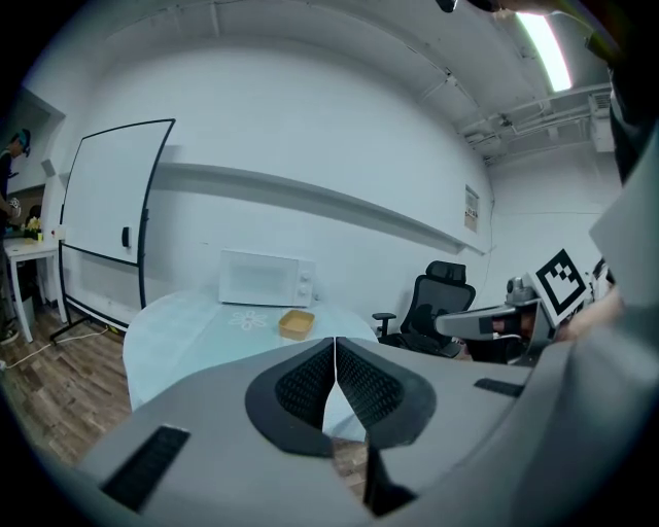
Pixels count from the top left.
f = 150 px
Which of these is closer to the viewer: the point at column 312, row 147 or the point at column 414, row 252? the point at column 312, row 147
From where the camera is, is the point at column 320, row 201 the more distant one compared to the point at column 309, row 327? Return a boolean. true
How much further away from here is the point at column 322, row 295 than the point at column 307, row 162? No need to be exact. roughly 292 mm
